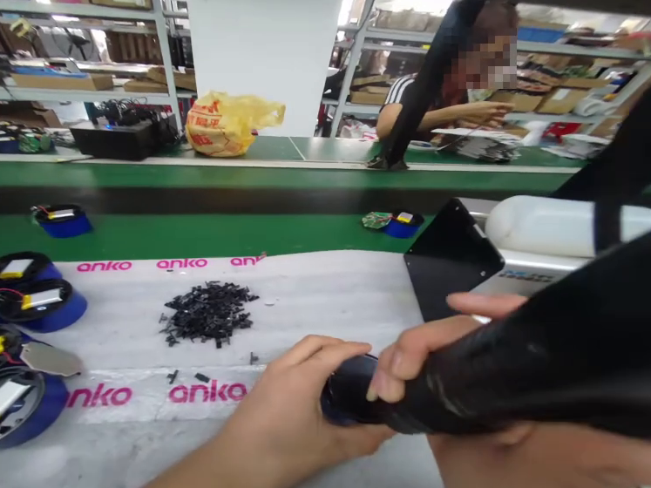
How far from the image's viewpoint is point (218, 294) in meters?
0.300

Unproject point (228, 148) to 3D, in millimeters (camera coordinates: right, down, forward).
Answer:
(-246, -323, 642)

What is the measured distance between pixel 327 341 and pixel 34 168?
31.18 inches

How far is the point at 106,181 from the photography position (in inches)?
21.75

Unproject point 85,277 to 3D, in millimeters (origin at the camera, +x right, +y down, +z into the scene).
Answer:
(-293, 57, 284)

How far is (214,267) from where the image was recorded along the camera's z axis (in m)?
0.340

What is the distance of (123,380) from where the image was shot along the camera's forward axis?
0.220 m

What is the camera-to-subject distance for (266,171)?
0.697 m

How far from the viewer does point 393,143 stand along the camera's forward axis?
0.709 meters

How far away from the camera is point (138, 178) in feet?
1.913

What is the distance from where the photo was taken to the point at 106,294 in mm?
273

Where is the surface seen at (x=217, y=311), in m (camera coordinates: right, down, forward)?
(-0.117, 0.097, 0.282)

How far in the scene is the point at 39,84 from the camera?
1.181 metres
